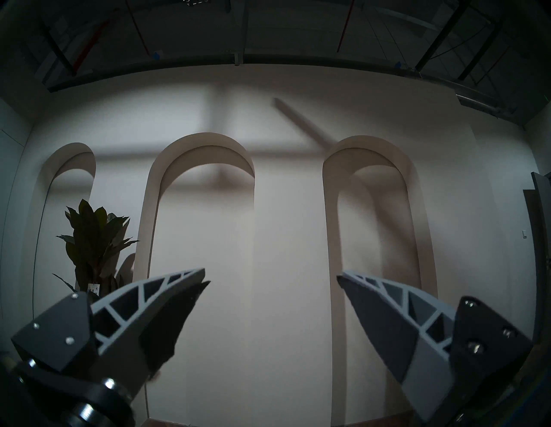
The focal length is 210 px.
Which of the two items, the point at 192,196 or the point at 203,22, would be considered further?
the point at 203,22

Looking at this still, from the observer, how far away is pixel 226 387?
4.184 ft

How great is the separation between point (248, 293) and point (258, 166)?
917 mm

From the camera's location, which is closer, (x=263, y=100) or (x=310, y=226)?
(x=310, y=226)

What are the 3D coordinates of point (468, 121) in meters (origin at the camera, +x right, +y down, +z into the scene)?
(2.199, -1.019, 1.904)

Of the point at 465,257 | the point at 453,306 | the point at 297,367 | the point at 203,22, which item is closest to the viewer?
the point at 297,367

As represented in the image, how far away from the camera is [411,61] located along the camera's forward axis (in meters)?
3.465

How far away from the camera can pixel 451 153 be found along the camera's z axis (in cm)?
163.8

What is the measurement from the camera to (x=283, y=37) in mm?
3590

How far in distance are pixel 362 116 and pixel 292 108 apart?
2.001ft

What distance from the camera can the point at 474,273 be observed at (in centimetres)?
132.2

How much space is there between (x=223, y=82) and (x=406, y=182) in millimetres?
1850

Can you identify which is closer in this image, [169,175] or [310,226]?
[310,226]

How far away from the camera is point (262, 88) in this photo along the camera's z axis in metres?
1.765

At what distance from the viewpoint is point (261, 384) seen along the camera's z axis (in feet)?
3.712

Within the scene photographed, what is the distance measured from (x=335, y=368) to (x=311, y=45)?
4.781m

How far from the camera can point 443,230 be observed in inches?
56.00

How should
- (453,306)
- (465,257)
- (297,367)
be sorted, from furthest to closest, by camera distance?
(465,257) → (453,306) → (297,367)

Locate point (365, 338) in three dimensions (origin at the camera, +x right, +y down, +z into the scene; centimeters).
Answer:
(66.2, 89.1, 137.9)

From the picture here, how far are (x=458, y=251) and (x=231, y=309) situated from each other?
1.737 metres

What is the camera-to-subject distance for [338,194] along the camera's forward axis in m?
1.704

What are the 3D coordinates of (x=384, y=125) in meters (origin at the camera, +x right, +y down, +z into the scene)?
(0.959, -0.753, 1.694)

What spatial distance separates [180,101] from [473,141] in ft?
9.221
